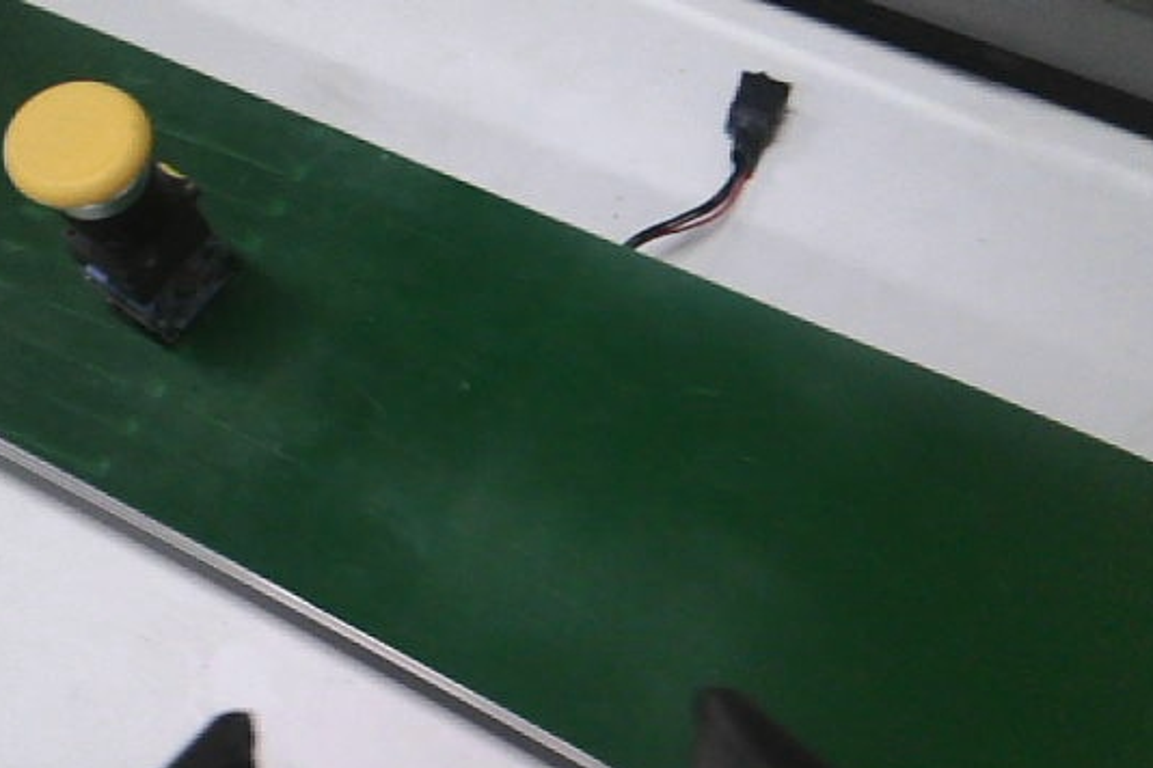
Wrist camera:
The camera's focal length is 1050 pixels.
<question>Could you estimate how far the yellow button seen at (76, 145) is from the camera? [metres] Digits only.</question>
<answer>0.253</answer>
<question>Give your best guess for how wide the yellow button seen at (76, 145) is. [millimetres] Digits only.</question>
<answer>34</answer>
